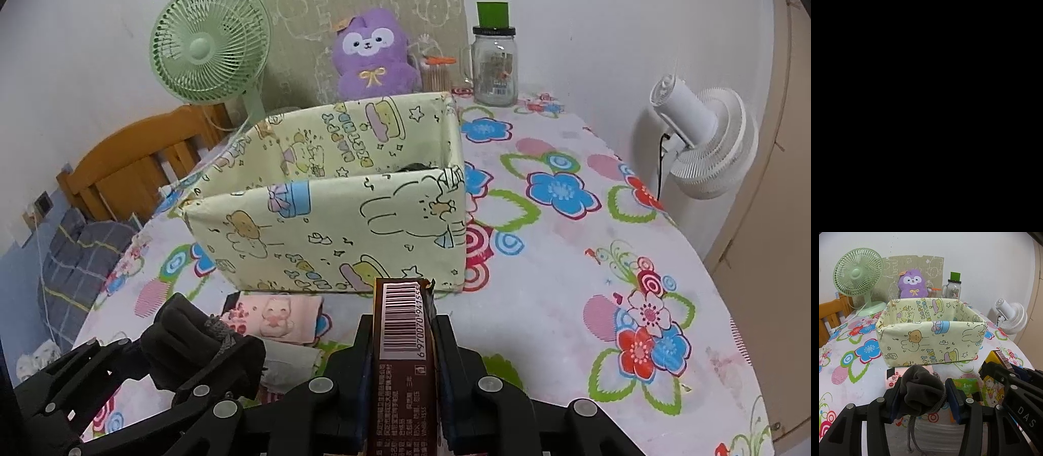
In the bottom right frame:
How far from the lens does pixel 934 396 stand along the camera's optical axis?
85mm

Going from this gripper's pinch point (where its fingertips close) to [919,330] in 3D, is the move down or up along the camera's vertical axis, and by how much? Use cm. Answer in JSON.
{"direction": "up", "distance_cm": 6.4}

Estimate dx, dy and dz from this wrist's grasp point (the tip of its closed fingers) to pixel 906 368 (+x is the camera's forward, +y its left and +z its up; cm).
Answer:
(6.8, 3.7, 0.0)

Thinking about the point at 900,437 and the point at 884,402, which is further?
the point at 900,437

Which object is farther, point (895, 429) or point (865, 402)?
point (865, 402)

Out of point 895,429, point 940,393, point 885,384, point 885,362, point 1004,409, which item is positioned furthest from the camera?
point 885,362

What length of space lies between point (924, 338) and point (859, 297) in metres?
0.596

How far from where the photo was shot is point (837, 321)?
48.7 cm

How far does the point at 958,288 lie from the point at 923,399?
55.2 centimetres

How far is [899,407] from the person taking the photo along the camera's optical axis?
7.8cm

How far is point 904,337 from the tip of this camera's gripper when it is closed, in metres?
0.070

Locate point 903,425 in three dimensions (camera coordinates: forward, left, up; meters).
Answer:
(0.121, 0.039, -0.122)

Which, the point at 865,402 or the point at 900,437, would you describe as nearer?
the point at 900,437

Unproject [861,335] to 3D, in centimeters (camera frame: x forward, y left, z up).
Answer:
(28.9, 22.2, 3.1)

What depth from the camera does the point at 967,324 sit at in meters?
0.166

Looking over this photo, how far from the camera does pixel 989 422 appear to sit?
0.190 feet

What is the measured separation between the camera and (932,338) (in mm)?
168

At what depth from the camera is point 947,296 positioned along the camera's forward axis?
0.528 meters

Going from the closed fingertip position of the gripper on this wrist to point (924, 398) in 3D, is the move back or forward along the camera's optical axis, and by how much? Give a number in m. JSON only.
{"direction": "back", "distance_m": 0.047}

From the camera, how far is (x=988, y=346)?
0.931ft

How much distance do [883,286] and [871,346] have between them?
440 millimetres

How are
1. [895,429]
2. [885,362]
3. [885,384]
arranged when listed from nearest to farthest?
[895,429], [885,384], [885,362]

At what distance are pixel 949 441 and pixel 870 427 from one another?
13.0cm

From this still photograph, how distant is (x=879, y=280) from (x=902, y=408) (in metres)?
0.637

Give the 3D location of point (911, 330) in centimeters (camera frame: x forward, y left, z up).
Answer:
(14.9, 2.7, 1.9)

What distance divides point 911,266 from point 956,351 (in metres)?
0.552

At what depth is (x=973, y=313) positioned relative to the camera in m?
0.213
